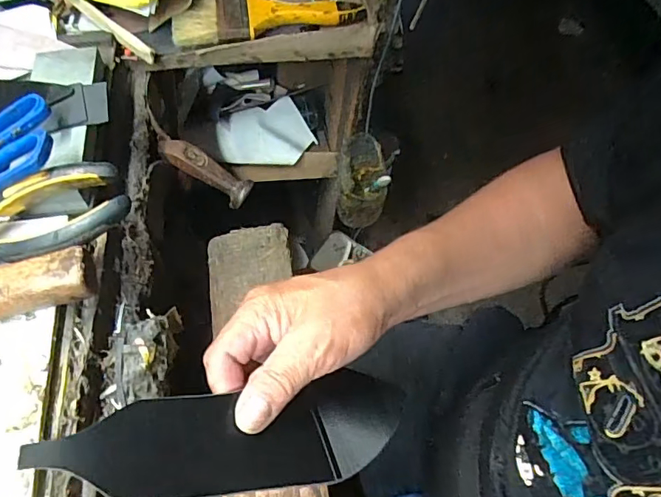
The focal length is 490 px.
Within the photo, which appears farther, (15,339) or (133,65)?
(133,65)

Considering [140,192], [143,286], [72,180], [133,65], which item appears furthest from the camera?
[133,65]

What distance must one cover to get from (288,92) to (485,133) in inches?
26.58

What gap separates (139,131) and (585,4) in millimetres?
1036

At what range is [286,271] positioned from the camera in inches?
20.09

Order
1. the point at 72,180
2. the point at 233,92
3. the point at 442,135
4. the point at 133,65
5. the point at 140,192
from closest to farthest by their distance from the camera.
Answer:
1. the point at 72,180
2. the point at 140,192
3. the point at 133,65
4. the point at 233,92
5. the point at 442,135

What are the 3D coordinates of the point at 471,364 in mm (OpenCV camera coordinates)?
(127, 107, 469)

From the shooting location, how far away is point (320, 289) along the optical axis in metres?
0.30

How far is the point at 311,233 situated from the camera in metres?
1.11

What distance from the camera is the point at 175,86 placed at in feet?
2.24

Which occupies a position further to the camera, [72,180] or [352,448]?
[72,180]

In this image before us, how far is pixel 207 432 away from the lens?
0.26m

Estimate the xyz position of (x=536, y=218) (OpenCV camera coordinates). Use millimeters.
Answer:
(149, -22, 383)

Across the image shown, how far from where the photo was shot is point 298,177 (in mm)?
822

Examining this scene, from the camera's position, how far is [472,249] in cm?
35.8

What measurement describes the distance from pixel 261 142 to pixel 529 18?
657 mm

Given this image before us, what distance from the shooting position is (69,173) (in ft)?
1.12

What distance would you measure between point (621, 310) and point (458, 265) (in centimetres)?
9.8

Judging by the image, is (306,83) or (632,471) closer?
(632,471)

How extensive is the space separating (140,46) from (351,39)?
230 mm

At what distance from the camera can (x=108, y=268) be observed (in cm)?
38.0

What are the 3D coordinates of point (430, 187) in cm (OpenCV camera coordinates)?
(25.9, -16.1, 134.5)

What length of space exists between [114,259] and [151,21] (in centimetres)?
28.3
